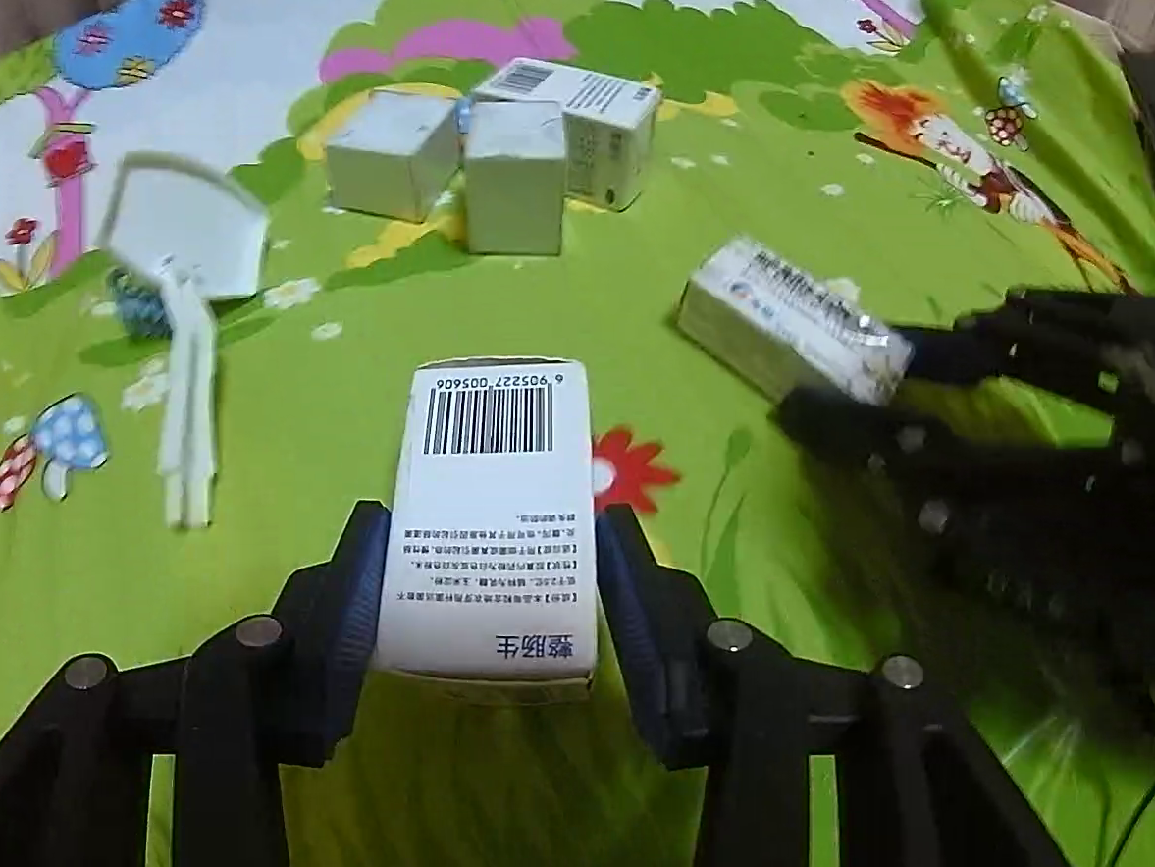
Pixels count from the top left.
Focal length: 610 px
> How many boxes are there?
There are five boxes.
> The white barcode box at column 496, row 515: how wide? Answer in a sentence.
My estimate is 38mm.
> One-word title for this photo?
Gripping
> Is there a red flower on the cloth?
Yes, there is a red flower on the cloth.
